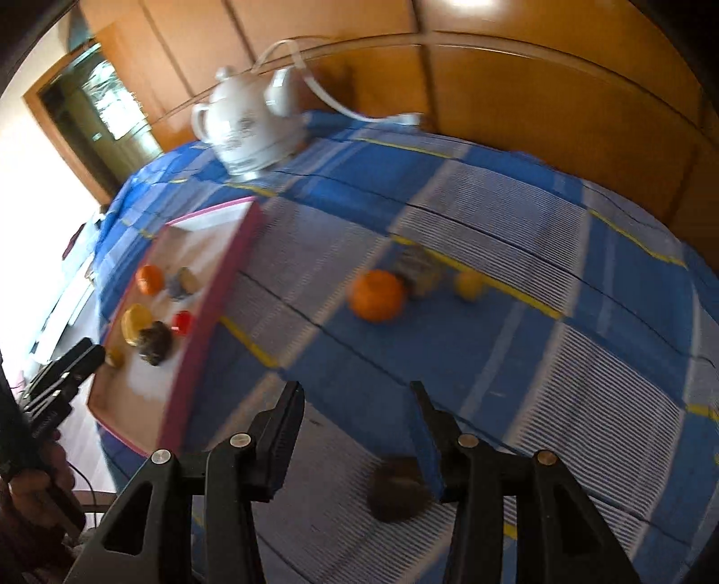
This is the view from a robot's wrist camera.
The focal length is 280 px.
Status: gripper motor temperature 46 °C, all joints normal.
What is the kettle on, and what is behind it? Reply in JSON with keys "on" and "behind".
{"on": "blue checked tablecloth", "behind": "wooden panelling"}

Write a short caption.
A robot gripper reaches over a blue checked tablecloth toward a dark round object.

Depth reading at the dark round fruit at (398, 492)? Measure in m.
About 0.129 metres from the camera.

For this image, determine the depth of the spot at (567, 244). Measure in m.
That's 0.200 metres.

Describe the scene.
A table covered with a blue and white checked cloth stands against wooden panelling. On it are a white kettle, a shallow pink-edged box of small colourful items, and a few loose round objects. Black gripper jaws are visible at the bottom, with another gripper at the left.

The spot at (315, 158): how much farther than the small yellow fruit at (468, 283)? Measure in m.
Around 0.173 metres deeper.

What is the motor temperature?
The gripper motor temperature is 46 °C.

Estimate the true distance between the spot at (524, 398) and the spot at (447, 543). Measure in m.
My estimate is 0.110 metres.

